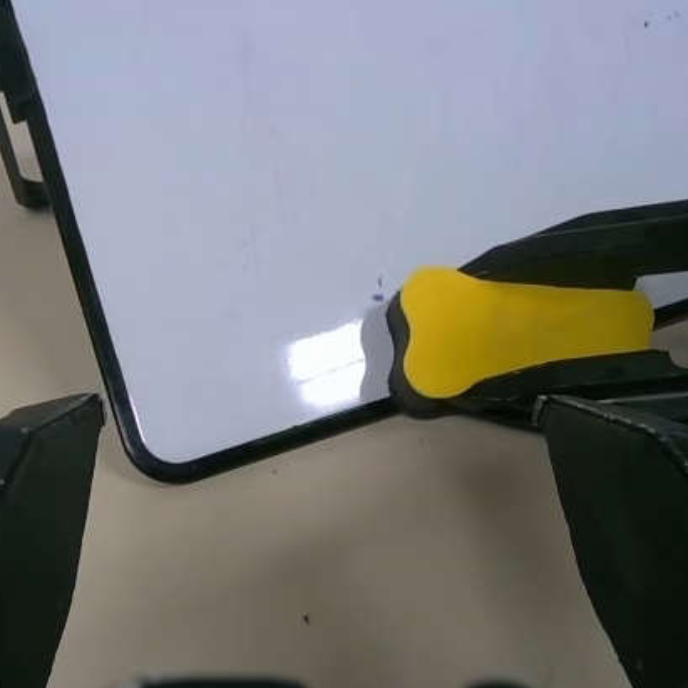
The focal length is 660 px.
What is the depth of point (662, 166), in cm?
22.1
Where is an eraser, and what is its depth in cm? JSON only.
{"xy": [513, 333], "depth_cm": 16.7}
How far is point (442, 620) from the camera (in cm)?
13.6
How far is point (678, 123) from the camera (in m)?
0.227
